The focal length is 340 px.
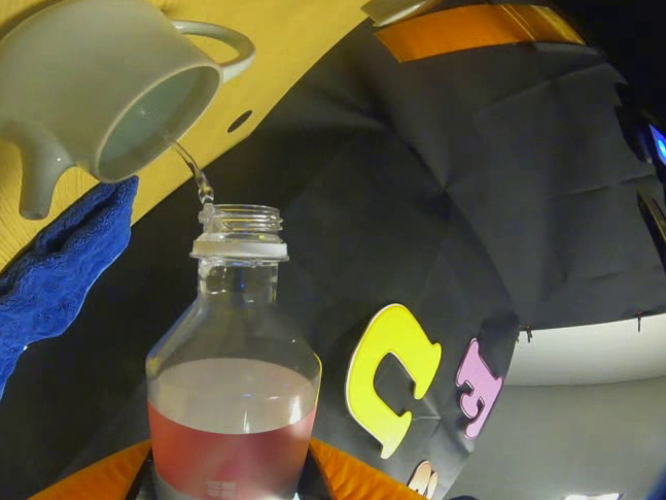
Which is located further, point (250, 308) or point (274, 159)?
point (274, 159)

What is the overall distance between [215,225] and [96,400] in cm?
43.8

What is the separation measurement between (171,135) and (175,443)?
0.135 meters

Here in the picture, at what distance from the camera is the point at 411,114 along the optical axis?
0.736m

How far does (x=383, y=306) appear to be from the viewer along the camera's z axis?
731mm

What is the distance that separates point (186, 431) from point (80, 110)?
4.29 inches

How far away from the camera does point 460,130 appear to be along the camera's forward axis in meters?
0.787

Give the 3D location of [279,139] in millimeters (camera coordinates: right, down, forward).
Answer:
(-93, -257, 636)

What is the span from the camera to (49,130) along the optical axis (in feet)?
0.209

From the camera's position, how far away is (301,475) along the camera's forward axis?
10.0 cm

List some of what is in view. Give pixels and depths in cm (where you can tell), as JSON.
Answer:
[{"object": "folded blue towel", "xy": [18, 314], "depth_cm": 15.9}, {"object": "clear water bottle", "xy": [232, 406]}, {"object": "white teapot", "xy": [90, 77], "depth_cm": 6.2}]

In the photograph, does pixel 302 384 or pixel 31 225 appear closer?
pixel 302 384

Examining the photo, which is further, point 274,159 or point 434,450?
point 434,450

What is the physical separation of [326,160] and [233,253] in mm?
619

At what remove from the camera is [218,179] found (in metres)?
0.599

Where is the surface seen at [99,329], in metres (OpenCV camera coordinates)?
(-0.327, 0.122, 0.366)

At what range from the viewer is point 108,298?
15.47 inches

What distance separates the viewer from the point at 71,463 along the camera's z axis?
254 mm
